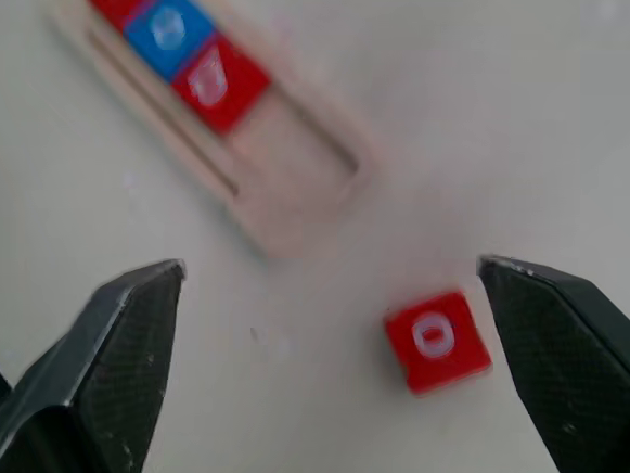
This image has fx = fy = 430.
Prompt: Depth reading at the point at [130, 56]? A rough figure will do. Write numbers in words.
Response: nineteen centimetres

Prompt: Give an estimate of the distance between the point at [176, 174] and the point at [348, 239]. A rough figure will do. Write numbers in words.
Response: eight centimetres

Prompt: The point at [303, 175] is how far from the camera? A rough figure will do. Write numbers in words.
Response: seventeen centimetres

